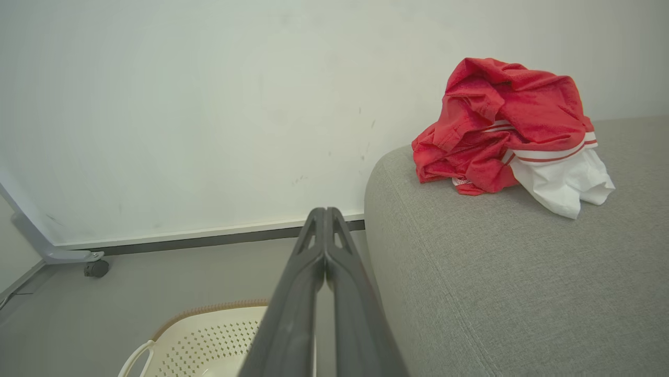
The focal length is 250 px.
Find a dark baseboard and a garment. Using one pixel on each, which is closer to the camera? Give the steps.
Dark baseboard: pixel (356, 225), depth ≈ 79.1 cm
Garment: pixel (509, 136), depth ≈ 30.1 cm
Depths: 30.1 < 79.1
Closer: garment
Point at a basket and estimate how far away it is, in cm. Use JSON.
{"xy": [198, 346], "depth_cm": 50.7}
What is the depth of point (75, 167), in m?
0.691
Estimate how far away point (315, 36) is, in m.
0.550
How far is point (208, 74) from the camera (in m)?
0.583
